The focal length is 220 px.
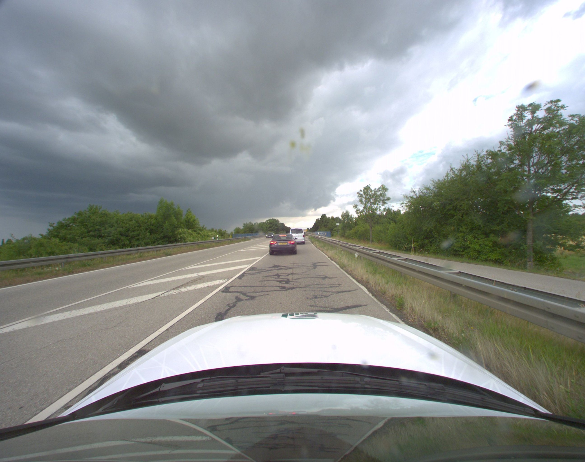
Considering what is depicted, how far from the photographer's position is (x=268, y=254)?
50.2 ft

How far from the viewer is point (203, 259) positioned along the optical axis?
43.1 feet

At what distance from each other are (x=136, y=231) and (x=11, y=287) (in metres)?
14.4

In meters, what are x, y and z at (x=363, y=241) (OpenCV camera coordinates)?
(7.46, 1.24, 24.48)

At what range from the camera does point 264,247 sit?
72.3 ft

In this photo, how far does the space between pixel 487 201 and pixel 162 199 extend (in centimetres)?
2579

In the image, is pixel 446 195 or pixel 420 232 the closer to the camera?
pixel 446 195

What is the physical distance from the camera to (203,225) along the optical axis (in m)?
34.1

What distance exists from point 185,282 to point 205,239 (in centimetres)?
2307

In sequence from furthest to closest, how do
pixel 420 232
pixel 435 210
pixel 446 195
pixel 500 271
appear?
pixel 420 232 → pixel 435 210 → pixel 446 195 → pixel 500 271

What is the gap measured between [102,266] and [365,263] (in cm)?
1183

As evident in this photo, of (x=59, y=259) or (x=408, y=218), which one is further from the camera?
(x=408, y=218)

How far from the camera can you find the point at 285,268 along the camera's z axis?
30.2 feet

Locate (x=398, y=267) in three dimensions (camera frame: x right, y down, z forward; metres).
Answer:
(2.57, 0.95, 5.51)

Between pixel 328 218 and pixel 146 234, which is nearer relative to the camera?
pixel 146 234

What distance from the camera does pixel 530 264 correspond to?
327 inches

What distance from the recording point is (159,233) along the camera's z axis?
71.2 feet

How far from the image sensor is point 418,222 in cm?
1412

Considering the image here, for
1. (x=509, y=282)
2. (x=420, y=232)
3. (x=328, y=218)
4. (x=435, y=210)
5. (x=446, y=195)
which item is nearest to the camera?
(x=509, y=282)

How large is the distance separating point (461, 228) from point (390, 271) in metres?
7.11

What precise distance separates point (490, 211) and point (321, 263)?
8077 mm

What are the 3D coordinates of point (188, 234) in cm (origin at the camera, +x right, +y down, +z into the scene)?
(-1413, 66, 2851)

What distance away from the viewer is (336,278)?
23.2ft
